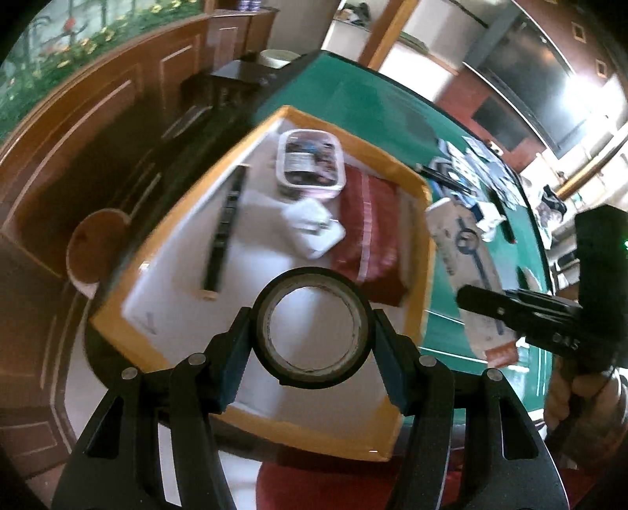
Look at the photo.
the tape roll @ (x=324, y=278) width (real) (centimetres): 5
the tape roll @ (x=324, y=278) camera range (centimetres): 11
